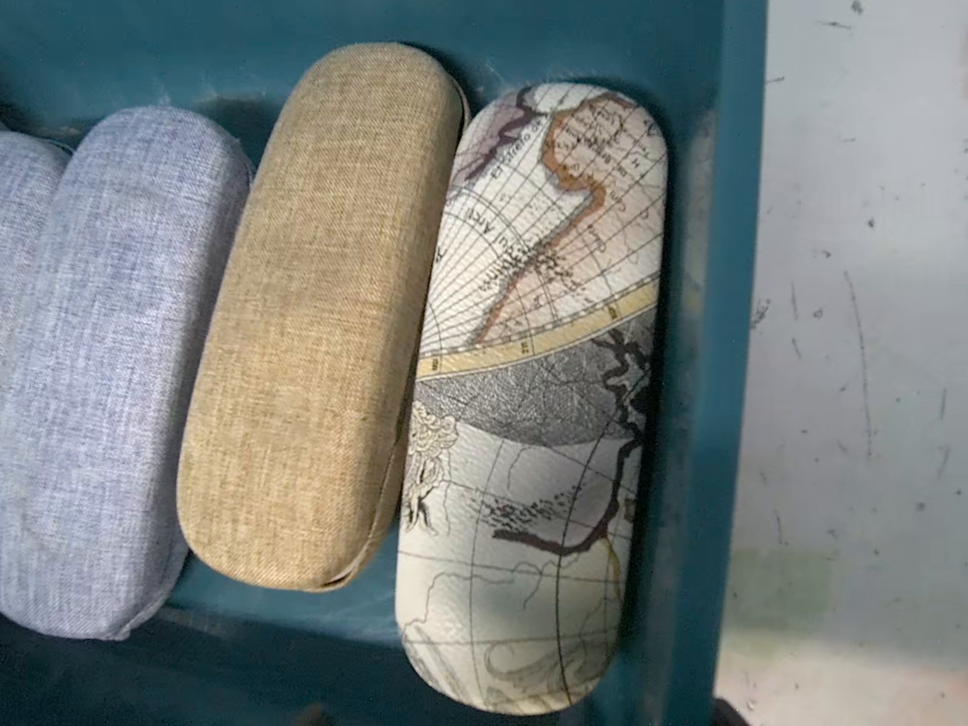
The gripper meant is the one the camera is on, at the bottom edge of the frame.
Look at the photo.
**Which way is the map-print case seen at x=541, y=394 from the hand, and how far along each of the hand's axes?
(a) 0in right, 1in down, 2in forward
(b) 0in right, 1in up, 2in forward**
(b)

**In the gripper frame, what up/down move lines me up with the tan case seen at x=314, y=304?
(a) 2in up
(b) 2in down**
(a)

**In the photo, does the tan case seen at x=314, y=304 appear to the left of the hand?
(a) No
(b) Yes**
(b)

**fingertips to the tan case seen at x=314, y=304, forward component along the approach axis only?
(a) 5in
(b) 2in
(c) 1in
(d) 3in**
(d)

